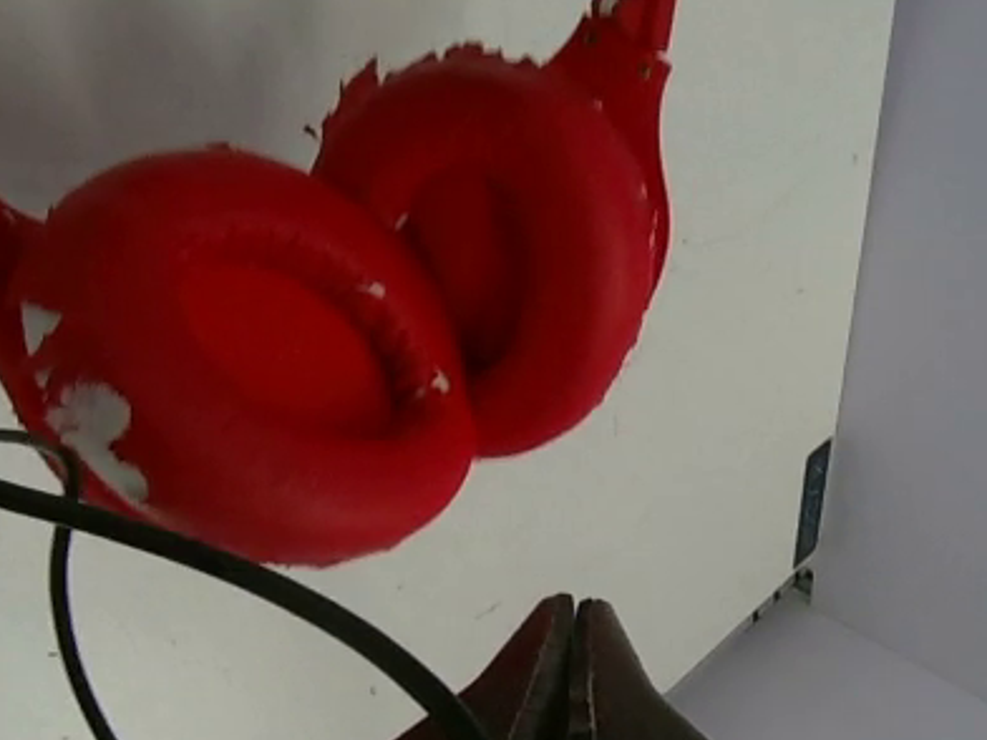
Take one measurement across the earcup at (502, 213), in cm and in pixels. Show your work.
Real size ~ 7.7 cm
Edges: (415, 65), (606, 390)
Size in pixels = sqrt((606 - 415)**2 + (390 - 65)**2) = 377 px
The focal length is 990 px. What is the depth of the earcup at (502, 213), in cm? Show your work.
Distance from the camera = focal length * real size / size in pixels = 990 * 7.7 / 377 = 20.2 cm
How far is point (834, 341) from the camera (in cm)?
64.2
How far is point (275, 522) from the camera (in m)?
0.176
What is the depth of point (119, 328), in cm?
16.0
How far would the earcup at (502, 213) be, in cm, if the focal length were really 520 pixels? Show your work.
Distance from the camera = focal length * real size / size in pixels = 520 * 7.7 / 377 = 10.6 cm
